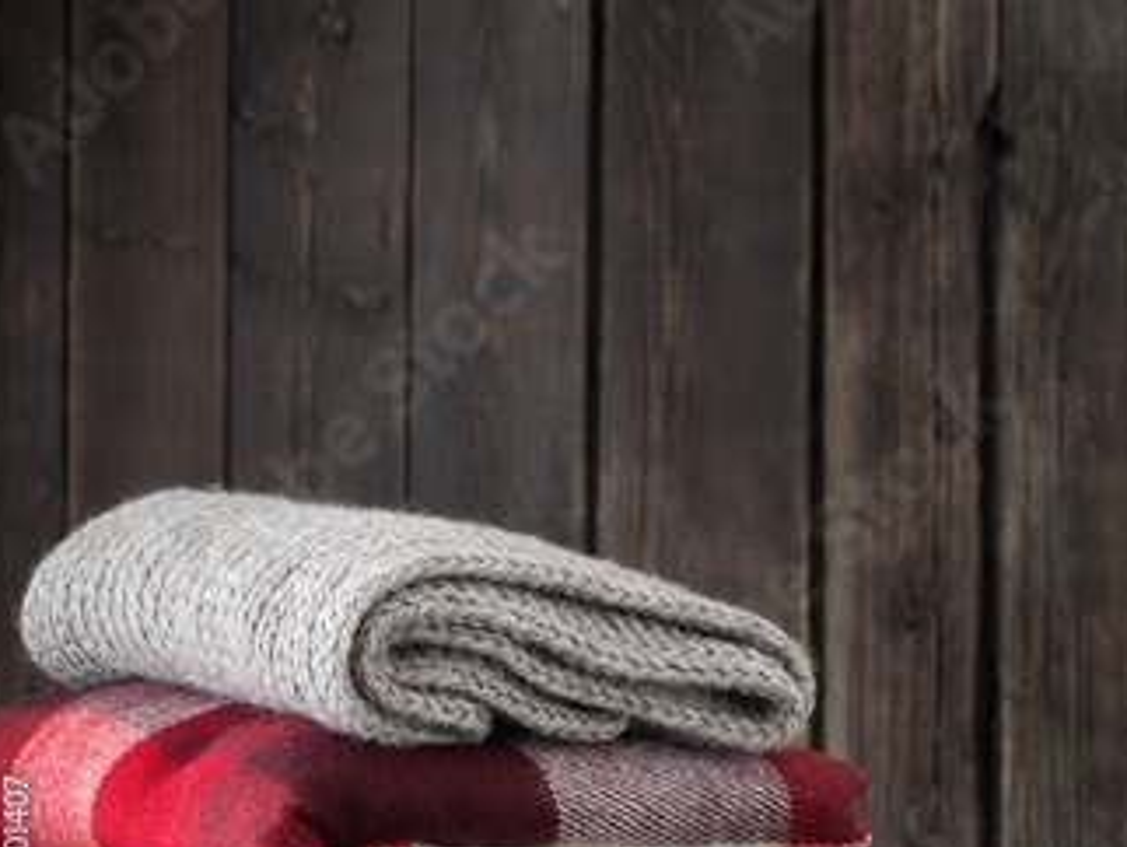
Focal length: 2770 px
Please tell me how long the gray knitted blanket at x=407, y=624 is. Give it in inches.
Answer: 13.2
